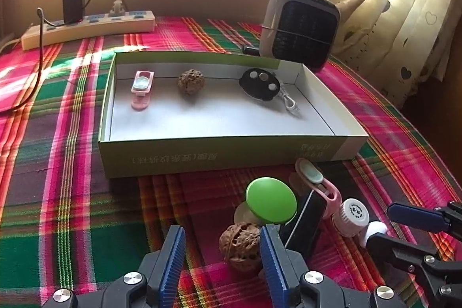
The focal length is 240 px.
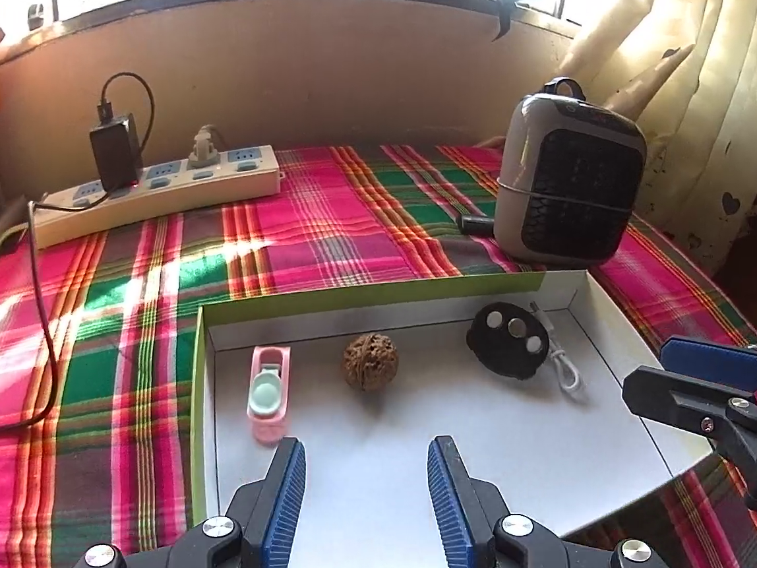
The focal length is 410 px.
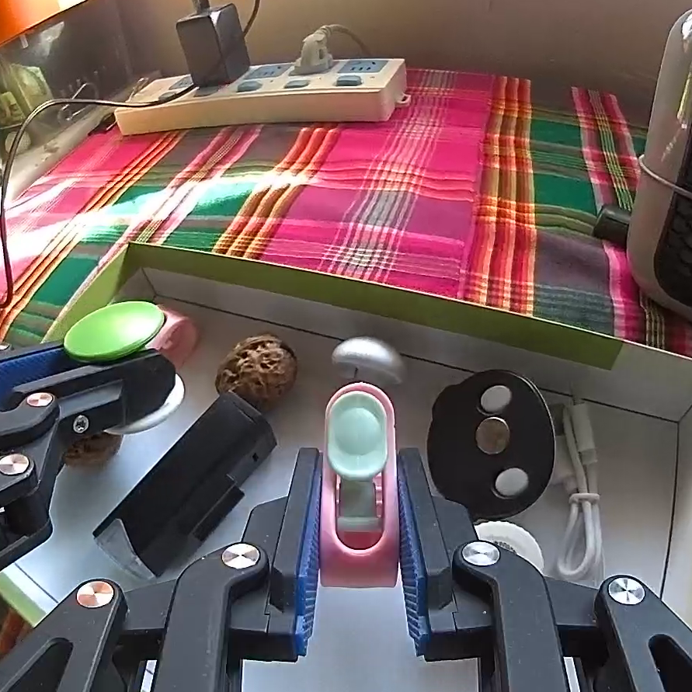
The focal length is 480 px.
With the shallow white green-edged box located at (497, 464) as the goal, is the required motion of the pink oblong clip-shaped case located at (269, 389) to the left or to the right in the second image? right
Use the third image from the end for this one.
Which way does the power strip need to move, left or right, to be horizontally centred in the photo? right
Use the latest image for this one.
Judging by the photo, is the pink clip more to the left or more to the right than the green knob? right
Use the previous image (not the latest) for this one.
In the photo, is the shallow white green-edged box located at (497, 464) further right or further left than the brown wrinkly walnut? right
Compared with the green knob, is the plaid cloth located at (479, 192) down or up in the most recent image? up
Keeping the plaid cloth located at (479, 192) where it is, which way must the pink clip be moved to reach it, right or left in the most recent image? right
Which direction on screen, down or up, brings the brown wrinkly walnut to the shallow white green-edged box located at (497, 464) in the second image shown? down
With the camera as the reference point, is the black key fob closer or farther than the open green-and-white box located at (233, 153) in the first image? farther
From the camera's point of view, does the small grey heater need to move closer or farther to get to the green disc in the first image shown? closer
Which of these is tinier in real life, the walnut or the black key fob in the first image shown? the walnut
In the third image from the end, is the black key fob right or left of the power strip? right
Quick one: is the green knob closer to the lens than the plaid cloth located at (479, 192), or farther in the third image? closer
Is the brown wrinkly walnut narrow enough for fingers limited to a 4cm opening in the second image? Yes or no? yes
